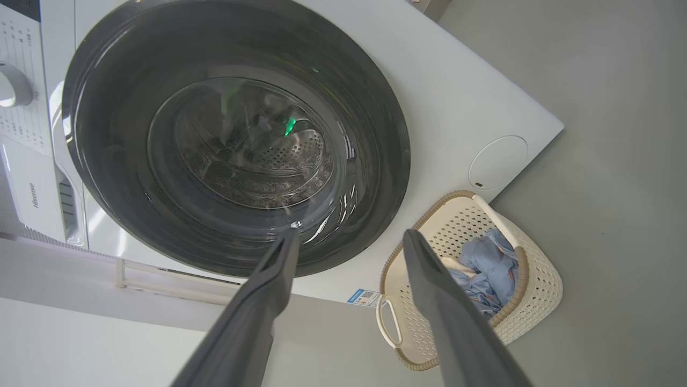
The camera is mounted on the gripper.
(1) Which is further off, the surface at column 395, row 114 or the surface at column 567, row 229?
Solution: the surface at column 567, row 229
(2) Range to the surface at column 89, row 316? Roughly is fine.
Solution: around 52 inches
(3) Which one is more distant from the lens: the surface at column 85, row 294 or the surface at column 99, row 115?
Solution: the surface at column 85, row 294
